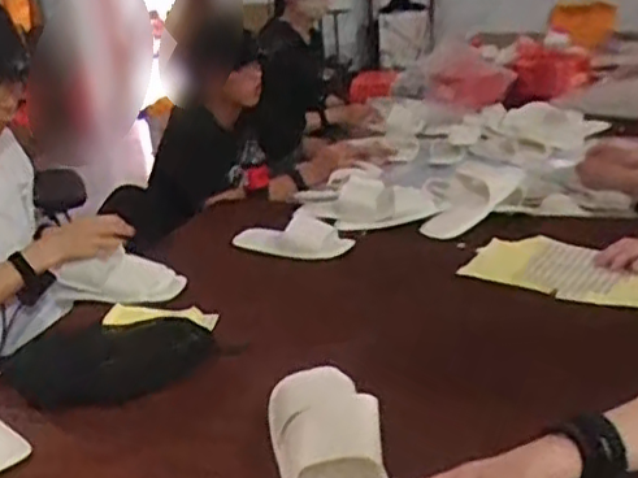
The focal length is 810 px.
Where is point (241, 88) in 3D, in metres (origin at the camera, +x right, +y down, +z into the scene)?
(-0.217, -0.418, 2.241)

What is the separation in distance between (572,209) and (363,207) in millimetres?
454

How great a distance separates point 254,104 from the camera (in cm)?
233.8

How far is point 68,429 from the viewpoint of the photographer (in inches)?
41.40

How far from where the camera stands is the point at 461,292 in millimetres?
1384

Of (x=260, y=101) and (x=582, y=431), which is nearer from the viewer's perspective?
(x=582, y=431)

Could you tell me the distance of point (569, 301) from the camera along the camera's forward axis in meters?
1.280

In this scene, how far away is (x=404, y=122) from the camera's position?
269.9 cm

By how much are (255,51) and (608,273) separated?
124.9cm

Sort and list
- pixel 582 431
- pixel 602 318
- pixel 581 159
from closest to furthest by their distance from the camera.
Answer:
pixel 582 431 < pixel 602 318 < pixel 581 159

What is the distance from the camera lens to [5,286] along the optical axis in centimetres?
139.1

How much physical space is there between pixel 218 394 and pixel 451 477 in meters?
0.383

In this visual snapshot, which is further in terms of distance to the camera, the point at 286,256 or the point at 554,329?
the point at 286,256

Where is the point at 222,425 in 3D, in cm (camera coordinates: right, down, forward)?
(-11.7, 22.6, 97.7)

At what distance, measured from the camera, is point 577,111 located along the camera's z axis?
262.7cm

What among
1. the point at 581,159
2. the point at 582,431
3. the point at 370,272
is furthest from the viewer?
the point at 581,159

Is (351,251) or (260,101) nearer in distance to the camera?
(351,251)

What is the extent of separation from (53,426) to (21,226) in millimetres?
573

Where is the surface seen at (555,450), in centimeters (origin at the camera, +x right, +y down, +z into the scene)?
(22.9, 20.4, 78.7)

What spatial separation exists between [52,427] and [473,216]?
2.988ft

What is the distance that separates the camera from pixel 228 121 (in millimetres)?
2257

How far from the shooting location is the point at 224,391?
107.0cm

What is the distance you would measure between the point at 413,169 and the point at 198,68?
2.320 feet
